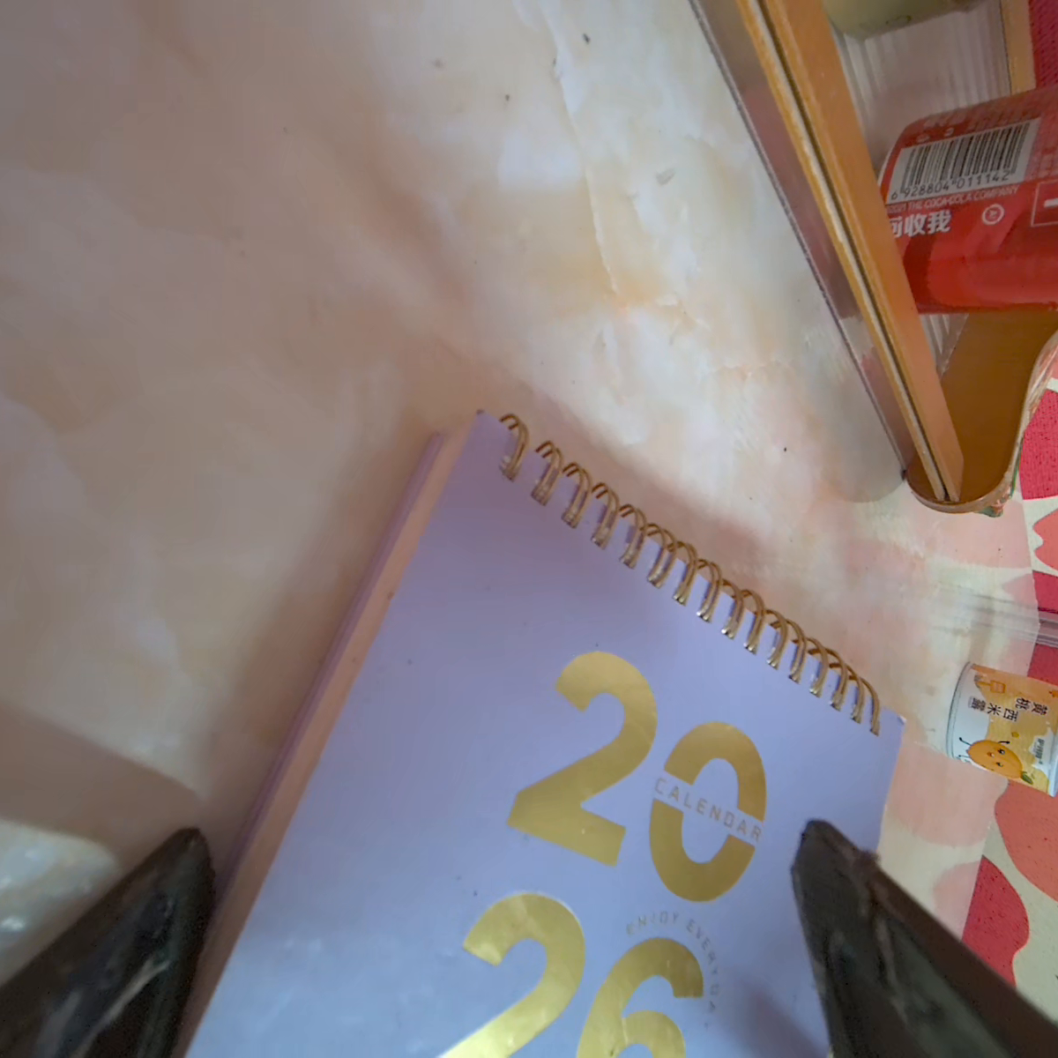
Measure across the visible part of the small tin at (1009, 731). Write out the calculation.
Actual size ≈ 7.0 cm
Edge pixels: (998, 772), (1026, 676)
Apparent size = √((1026 - 998)² + (772 - 676)²) = 100 px
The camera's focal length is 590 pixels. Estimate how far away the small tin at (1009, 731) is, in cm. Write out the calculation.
Depth = focal length × actual size / apparent size = 590 × 7.0 / 100 = 41.3 cm
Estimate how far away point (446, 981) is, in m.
0.108
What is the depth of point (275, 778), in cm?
10.1
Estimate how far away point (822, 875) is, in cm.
8.7
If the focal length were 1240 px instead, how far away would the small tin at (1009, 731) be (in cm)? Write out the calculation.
Depth = focal length × actual size / apparent size = 1240 × 7.0 / 100 = 86.8 cm
